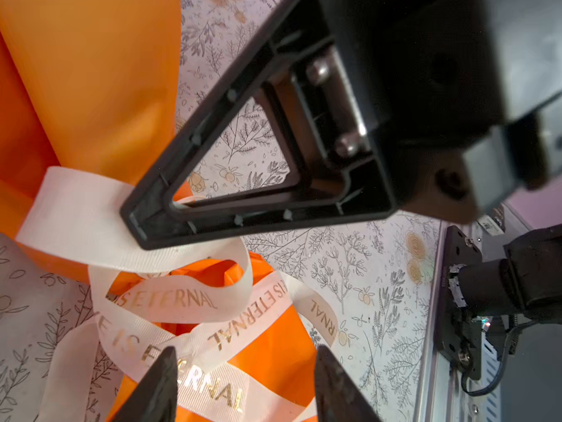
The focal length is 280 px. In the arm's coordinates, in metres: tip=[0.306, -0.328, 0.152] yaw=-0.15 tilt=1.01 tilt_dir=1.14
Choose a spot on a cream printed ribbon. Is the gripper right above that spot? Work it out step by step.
Cream printed ribbon: pixel (74, 227)
Spot straight below the gripper: (196, 361)
Error right in the picture ≈ -0.058 m
Error up in the picture ≈ 0.034 m
Picture right, in the arm's axes = (cos(yaw), sin(yaw)) = (cos(-0.15), sin(-0.15)) = (0.989, -0.149)
Picture up, in the arm's axes = (-sin(yaw), cos(yaw)) = (0.149, 0.989)
Move = error right * picture right + error up * picture up = -0.058 * (0.989, -0.149) + 0.034 * (0.149, 0.989) = (-0.052, 0.042) m
New position = tip + move = (0.306, -0.328) + (-0.052, 0.042) = (0.254, -0.286) m
Length of the move = sqrt((-0.052)^2 + 0.042^2) = 0.067 m
Lined up (within 0.02 m)? 0.067 >= 0.02, so no
